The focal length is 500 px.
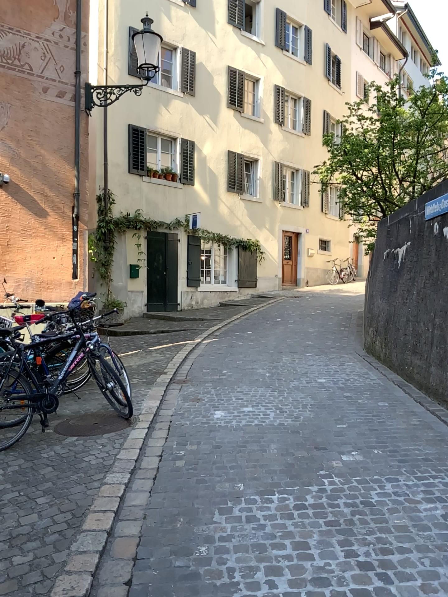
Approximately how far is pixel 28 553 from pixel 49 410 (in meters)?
2.04

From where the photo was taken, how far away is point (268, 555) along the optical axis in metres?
2.45

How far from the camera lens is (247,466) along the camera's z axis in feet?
11.6

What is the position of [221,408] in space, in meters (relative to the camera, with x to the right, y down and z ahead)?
(-0.03, 1.10, 4.94)

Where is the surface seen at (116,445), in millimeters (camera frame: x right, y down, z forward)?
(-854, 1174, 3930)

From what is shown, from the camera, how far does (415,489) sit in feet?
10.3

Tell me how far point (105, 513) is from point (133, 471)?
63 centimetres

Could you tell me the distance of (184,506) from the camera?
297 cm

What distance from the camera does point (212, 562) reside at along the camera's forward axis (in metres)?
2.40

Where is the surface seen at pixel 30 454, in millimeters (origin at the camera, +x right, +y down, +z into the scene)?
(-1500, 1218, 3838)

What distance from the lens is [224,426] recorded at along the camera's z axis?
4.39 metres

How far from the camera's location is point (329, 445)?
12.9ft

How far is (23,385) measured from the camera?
13.9 feet

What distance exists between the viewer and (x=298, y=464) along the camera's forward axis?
3.58 meters

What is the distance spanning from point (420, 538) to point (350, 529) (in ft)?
1.16
